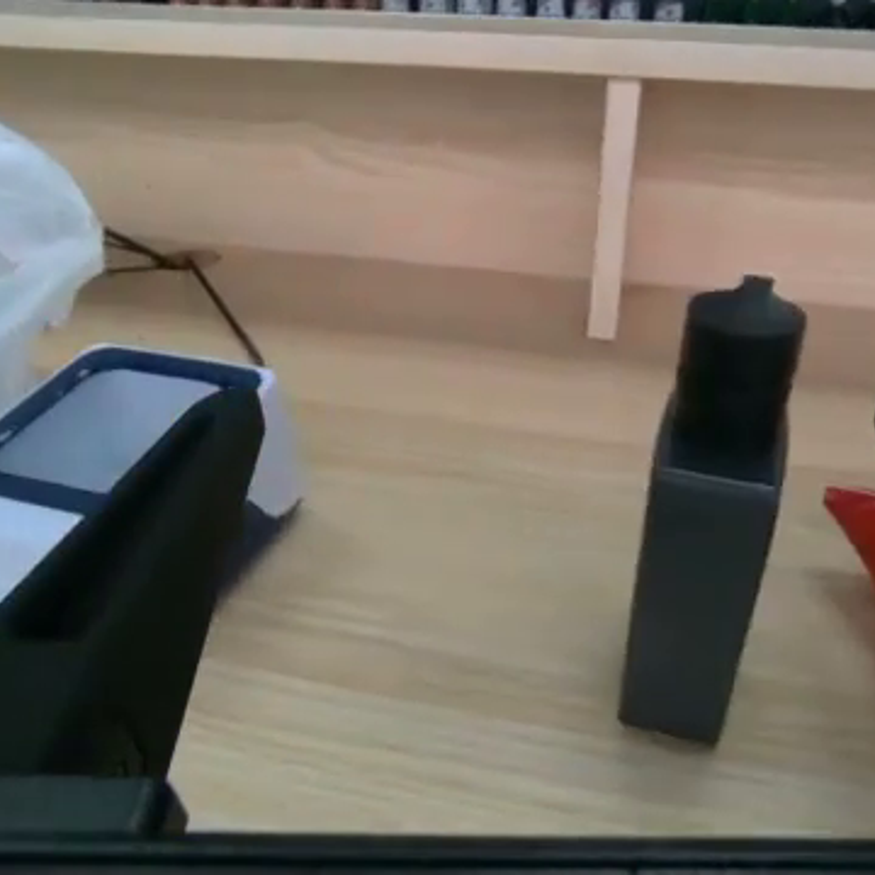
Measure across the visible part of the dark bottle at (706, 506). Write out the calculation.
True size ≈ 3.2 cm
Endpoints: (648, 497), (776, 518)
Size in the image = √((776 − 648)² + (518 − 497)²) = 130 px
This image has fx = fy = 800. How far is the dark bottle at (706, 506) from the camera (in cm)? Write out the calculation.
Depth = focal length × true size / size in the image = 800 × 3.2 / 130 = 19.7 cm
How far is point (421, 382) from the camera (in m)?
0.47
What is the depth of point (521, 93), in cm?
54.3
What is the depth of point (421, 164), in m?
0.59
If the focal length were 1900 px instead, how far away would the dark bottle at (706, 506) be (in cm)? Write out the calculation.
Depth = focal length × true size / size in the image = 1900 × 3.2 / 130 = 46.8 cm
